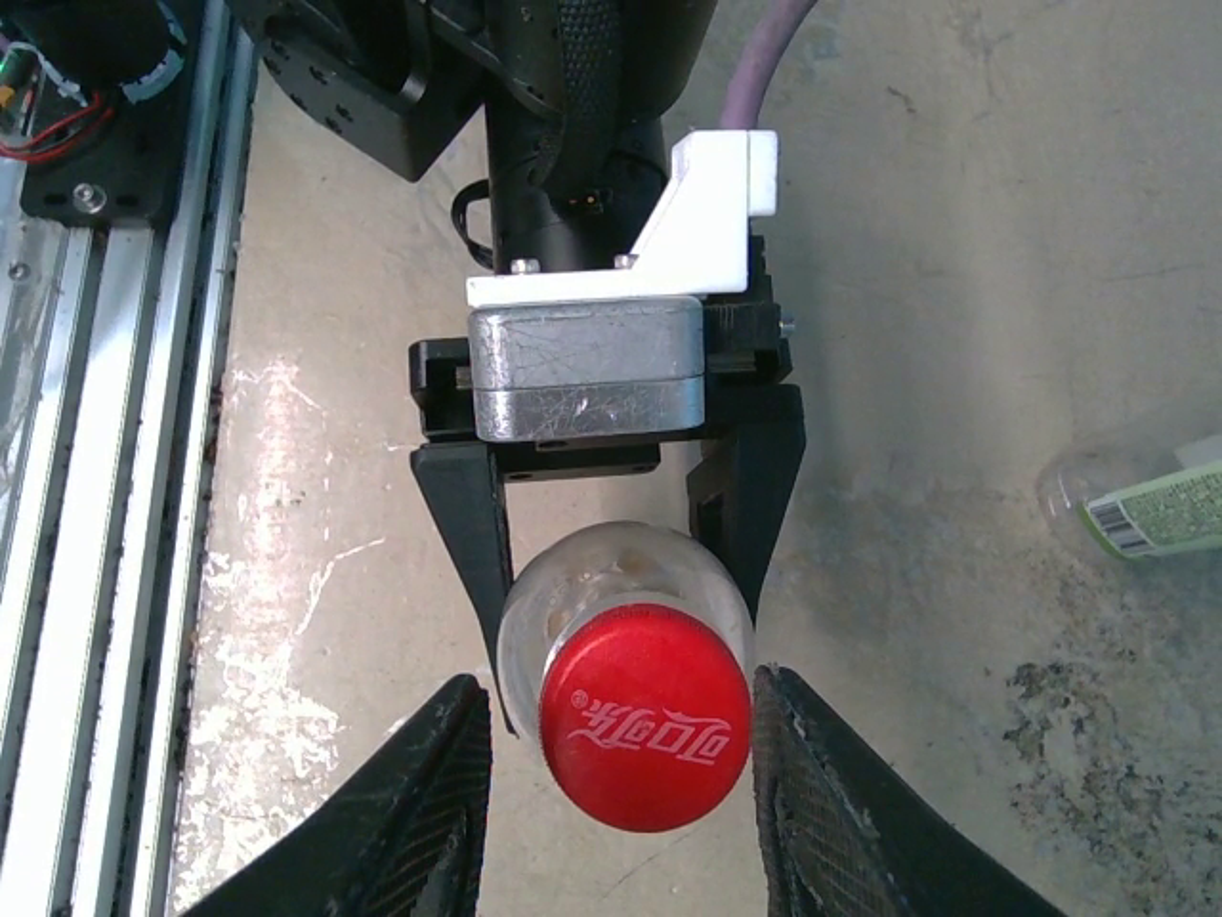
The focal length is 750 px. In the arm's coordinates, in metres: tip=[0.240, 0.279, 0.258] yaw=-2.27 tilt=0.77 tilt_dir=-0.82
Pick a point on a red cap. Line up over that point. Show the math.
Red cap: pixel (646, 698)
Spot straight below the gripper: (619, 707)
Offset right in the image ≈ 0.004 m
Offset up in the image ≈ 0.002 m
Image right, in the arm's axes = (cos(yaw), sin(yaw)) = (cos(-2.27), sin(-2.27)) = (-0.644, -0.765)
Image up, in the arm's axes = (-sin(yaw), cos(yaw)) = (0.765, -0.644)
Move = offset right · image right + offset up · image up = 0.004 · (-0.644, -0.765) + 0.002 · (0.765, -0.644) = (-0.001, -0.004) m
New position = tip + move = (0.240, 0.279) + (-0.001, -0.004) = (0.239, 0.275) m
Distance to move = √((-0.001)² + (-0.004)²) = 0.004 m
Lined up to begin with (within 0.02 m)? 0.004 < 0.02, so yes
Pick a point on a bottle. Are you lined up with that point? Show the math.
Bottle: pixel (625, 629)
Spot straight below the gripper: (619, 707)
Offset right in the image ≈ 0.001 m
Offset up in the image ≈ 0.010 m
Image right, in the arm's axes = (cos(yaw), sin(yaw)) = (cos(-2.27), sin(-2.27)) = (-0.644, -0.765)
Image up, in the arm's axes = (-sin(yaw), cos(yaw)) = (0.765, -0.644)
Move = offset right · image right + offset up · image up = 0.001 · (-0.644, -0.765) + 0.010 · (0.765, -0.644) = (0.007, -0.007) m
New position = tip + move = (0.240, 0.279) + (0.007, -0.007) = (0.247, 0.272) m
Distance to move = √(0.007² + (-0.007)²) = 0.010 m
Lined up (within 0.02 m)? 0.010 < 0.02, so yes
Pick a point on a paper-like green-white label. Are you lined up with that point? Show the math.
Paper-like green-white label: pixel (1169, 514)
Spot straight below the gripper: (619, 707)
Offset right in the image ≈ 0.242 m
Offset up in the image ≈ 0.064 m
Image right, in the arm's axes = (cos(yaw), sin(yaw)) = (cos(-2.27), sin(-2.27)) = (-0.644, -0.765)
Image up, in the arm's axes = (-sin(yaw), cos(yaw)) = (0.765, -0.644)
Move = offset right · image right + offset up · image up = 0.242 · (-0.644, -0.765) + 0.064 · (0.765, -0.644) = (-0.107, -0.226) m
New position = tip + move = (0.240, 0.279) + (-0.107, -0.226) = (0.133, 0.053) m
Distance to move = √((-0.107)² + (-0.226)²) = 0.250 m
Lined up (within 0.02 m)? 0.250 ≥ 0.02, so no
